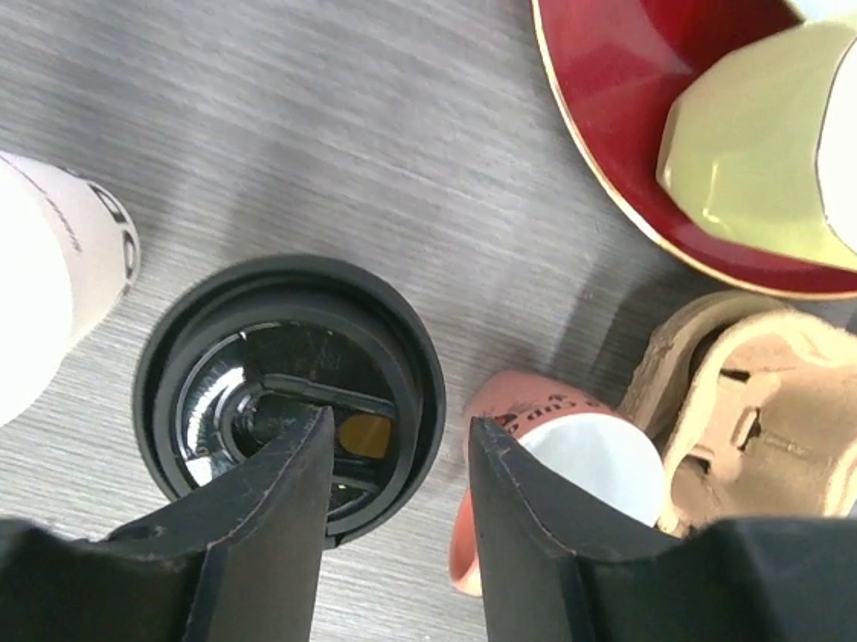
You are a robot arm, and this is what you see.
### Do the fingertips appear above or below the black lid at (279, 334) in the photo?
The fingertips appear below the black lid at (279, 334) in the photo.

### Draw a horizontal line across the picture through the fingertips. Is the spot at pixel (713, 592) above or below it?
In the picture, the spot at pixel (713, 592) is below the fingertips.

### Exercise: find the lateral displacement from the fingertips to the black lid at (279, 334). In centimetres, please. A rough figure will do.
Maybe 3 cm left.

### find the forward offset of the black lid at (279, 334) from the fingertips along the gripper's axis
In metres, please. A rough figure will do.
0.02 m.

